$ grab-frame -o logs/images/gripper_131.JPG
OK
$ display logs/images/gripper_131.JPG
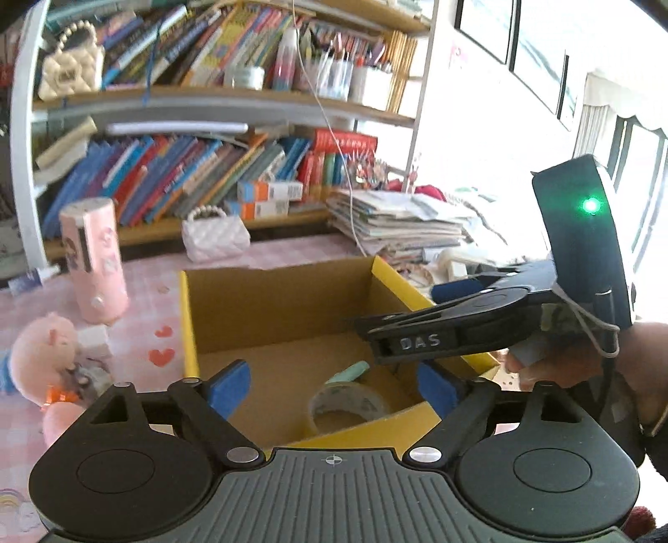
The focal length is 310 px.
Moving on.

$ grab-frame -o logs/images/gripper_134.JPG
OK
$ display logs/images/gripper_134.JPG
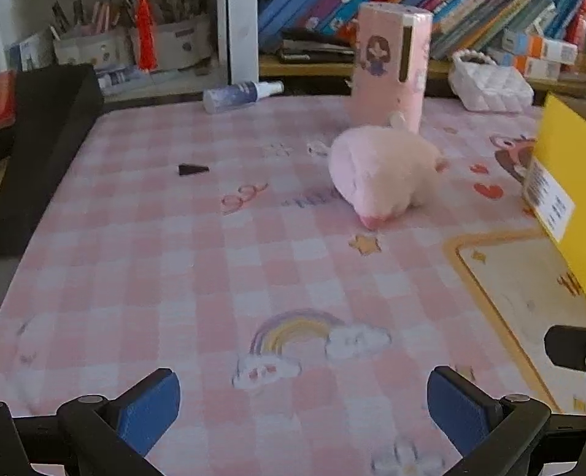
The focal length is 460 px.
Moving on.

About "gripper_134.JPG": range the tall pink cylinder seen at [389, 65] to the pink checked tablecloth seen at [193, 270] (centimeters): 29.6
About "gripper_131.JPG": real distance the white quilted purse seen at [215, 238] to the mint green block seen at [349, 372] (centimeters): 36.6
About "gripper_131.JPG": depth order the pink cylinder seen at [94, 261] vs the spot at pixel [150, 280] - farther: spot at pixel [150, 280]
